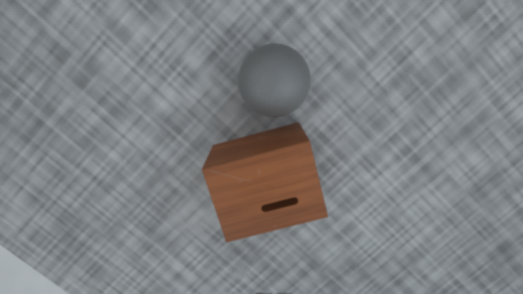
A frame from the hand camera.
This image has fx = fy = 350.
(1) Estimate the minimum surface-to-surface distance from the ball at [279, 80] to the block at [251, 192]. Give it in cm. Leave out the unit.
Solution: 1
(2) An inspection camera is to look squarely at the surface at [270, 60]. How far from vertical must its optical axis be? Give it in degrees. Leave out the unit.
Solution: 37
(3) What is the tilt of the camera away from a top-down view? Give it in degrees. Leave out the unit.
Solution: 15
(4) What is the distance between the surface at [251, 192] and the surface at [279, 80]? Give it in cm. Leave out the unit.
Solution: 6
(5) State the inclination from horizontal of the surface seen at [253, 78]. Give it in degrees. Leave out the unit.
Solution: 35
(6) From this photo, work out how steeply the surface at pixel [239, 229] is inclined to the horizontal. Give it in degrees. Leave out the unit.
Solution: 0
